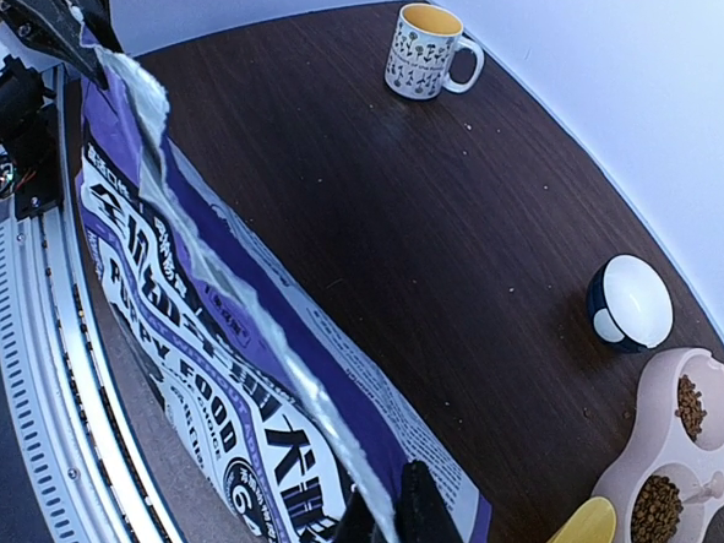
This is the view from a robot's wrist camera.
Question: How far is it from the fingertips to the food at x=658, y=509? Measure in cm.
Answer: 41.8

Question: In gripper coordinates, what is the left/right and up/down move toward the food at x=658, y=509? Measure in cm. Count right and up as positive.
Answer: (28.0, -28.5)

